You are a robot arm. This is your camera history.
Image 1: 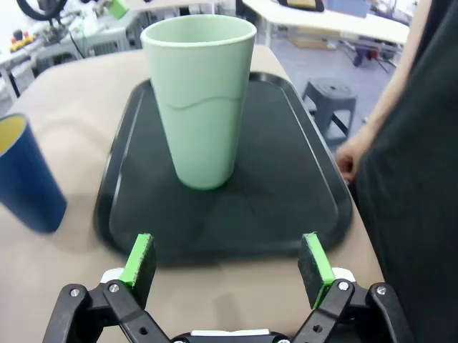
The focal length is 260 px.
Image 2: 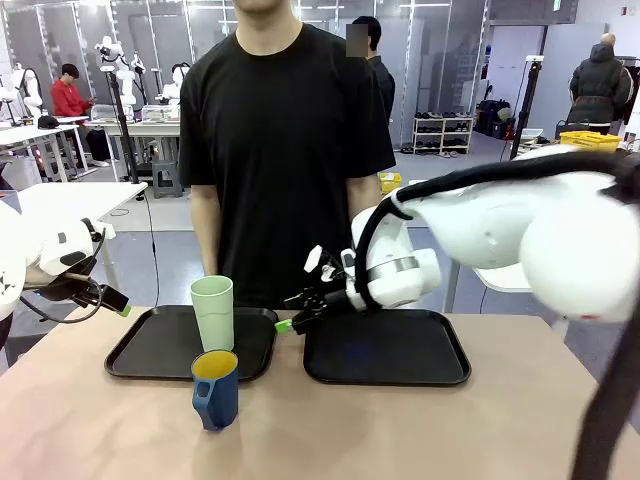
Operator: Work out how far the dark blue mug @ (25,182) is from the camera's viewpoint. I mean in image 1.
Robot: That's 178 mm.
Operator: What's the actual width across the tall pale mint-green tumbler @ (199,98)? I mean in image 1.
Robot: 74 mm wide.
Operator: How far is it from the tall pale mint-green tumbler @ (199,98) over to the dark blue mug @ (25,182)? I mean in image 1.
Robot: Approximately 171 mm.
